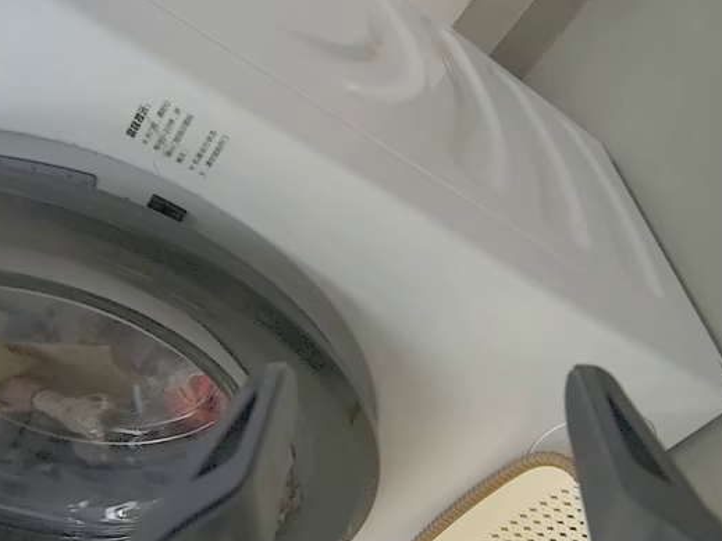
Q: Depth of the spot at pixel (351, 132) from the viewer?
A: 0.419 m.
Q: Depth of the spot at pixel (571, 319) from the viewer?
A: 0.453 m.
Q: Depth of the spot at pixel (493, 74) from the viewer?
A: 0.763 m.
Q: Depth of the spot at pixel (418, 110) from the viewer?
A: 0.521 m.
